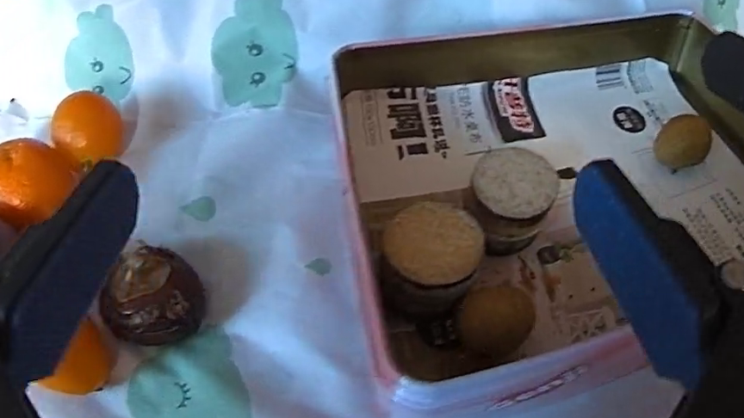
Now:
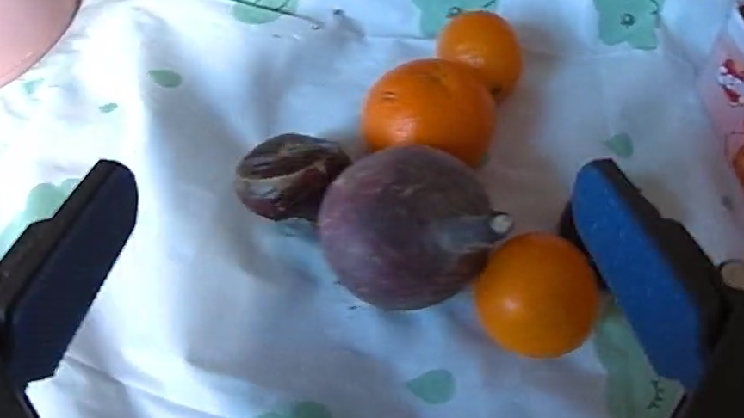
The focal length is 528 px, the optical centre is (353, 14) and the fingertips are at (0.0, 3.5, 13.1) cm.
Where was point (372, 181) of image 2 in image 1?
out of view
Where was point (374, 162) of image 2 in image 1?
out of view
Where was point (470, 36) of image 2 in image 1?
[66, 114]
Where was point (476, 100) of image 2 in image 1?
[35, 172]
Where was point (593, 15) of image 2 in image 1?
[216, 78]
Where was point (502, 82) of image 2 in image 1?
[91, 154]
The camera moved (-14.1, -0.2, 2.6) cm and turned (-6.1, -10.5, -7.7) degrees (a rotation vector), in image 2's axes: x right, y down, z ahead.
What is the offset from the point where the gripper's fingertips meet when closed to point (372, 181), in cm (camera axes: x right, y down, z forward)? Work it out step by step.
Same point in image 1: out of view, so can't triangulate
Estimated depth ≈ 13.6 cm
Right of the camera ≈ 0.5 cm
Down from the camera ≈ 4.5 cm
Offset = (right, down, depth) − fingertips = (0.5, 4.5, 13.6) − (0.0, 3.5, 13.1) = (0.5, 1.0, 0.5) cm
If I closed now, would that point be between the fingertips? maybe
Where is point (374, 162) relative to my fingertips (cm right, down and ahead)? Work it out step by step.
Same point in image 1: out of view, so can't triangulate
Estimated depth ≈ 14.2 cm
Right of the camera = (x − centre x) × depth / focal length = (374 − 353) × 14.2 / 528 = 0.6 cm
Down from the camera = (y − centre y) × depth / focal length = (162 − 14) × 14.2 / 528 = 4.0 cm
Offset = (right, down, depth) − fingertips = (0.6, 4.0, 14.2) − (0.0, 3.5, 13.1) = (0.6, 0.5, 1.1) cm
If I closed now, would that point be between the fingertips? maybe
